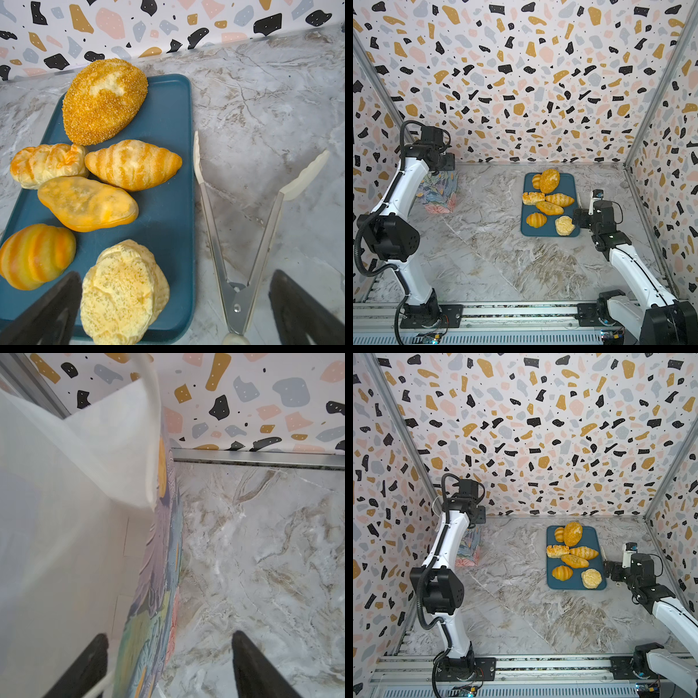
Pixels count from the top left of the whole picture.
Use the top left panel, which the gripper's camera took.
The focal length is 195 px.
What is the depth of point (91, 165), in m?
0.275
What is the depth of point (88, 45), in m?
0.455
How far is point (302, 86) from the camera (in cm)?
32.6
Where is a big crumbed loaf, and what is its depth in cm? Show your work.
Position in the image: (103, 103)
Opposite edges: (74, 143), (127, 62)
Size in pixels = sqrt((127 - 74)^2 + (143 - 62)^2) = 97 px
Real size: about 14.6 cm
Distance from the camera = focal length * real size / size in pixels = 195 * 14.6 / 97 = 29.4 cm
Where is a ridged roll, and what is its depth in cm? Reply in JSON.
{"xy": [36, 256], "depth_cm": 21.8}
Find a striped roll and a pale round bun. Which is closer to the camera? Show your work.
Striped roll: pixel (134, 164), depth: about 25.0 cm
Pale round bun: pixel (121, 295), depth: about 17.8 cm
Comparison: 17.8 < 25.0
Closer to the camera: pale round bun
